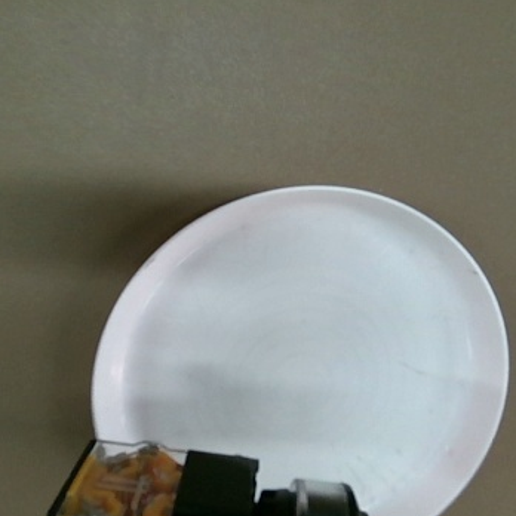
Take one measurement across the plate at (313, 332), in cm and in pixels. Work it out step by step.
Real span ≈ 17.7 cm
Opposite edges: (134, 275), (499, 416)
Span in pixels = √((499 - 134)² + (416 - 275)²) = 391 px
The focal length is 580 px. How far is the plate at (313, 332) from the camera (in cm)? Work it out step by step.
Distance from the camera = focal length × real span / span in pixels = 580 × 17.7 / 391 = 26.3 cm
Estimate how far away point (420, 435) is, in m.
0.28
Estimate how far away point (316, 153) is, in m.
0.24
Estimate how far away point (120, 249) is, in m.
0.24
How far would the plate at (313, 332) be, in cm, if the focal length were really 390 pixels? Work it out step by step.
Distance from the camera = focal length × real span / span in pixels = 390 × 17.7 / 391 = 17.7 cm
